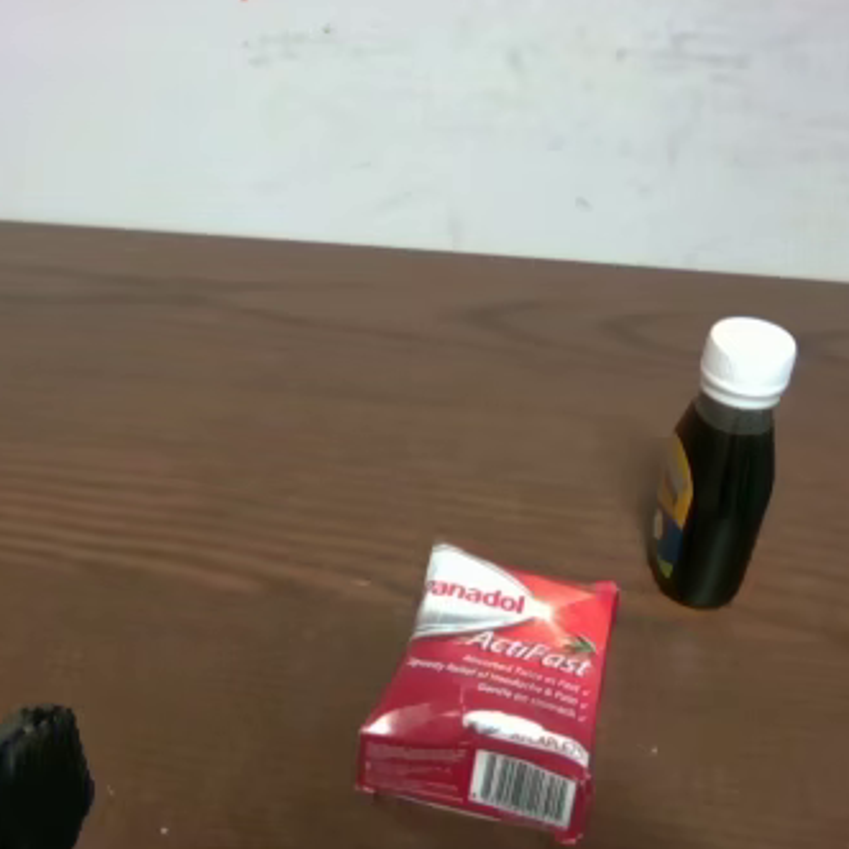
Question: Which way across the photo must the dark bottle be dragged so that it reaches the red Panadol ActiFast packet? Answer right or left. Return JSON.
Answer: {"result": "left"}

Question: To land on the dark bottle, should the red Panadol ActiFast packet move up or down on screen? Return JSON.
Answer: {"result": "up"}

